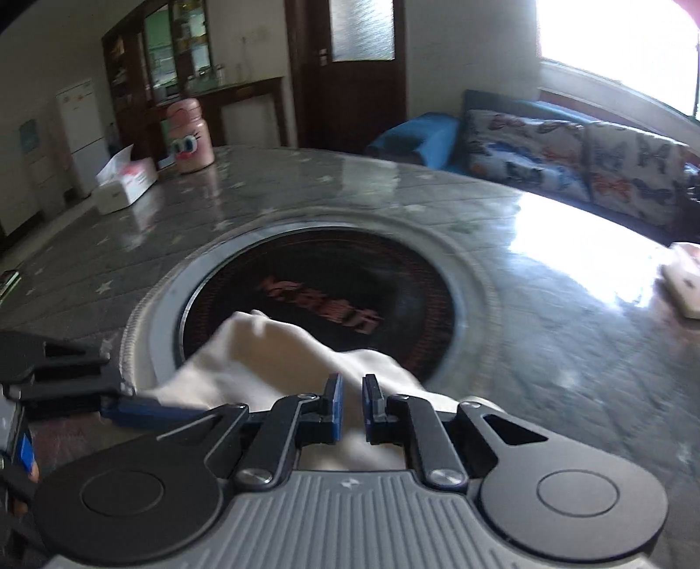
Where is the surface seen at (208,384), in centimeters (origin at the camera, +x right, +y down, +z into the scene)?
(-8.6, 4.9, 18.1)

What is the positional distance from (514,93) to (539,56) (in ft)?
0.98

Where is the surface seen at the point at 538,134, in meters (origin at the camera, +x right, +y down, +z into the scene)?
(0.928, -0.827, 1.236)

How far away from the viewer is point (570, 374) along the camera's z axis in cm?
19.0

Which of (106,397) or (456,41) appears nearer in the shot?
(106,397)

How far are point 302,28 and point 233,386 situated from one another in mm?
2543

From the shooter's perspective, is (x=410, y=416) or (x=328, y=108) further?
(x=328, y=108)

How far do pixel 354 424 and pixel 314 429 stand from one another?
0.204 ft

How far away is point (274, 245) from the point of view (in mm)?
332

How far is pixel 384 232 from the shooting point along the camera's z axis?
0.34 meters

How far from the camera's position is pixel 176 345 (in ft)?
0.77

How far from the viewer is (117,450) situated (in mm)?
54

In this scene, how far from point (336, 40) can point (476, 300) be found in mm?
2526

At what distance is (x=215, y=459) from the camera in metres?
0.06

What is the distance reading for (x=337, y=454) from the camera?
13.7 centimetres

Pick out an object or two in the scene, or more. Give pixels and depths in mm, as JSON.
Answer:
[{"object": "cream garment", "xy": [271, 355], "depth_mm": 186}, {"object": "pink bottle", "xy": [190, 136], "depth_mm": 519}, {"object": "tissue box", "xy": [125, 184], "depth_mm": 446}]

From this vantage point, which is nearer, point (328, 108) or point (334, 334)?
point (334, 334)

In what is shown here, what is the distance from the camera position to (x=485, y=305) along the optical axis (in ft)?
0.80
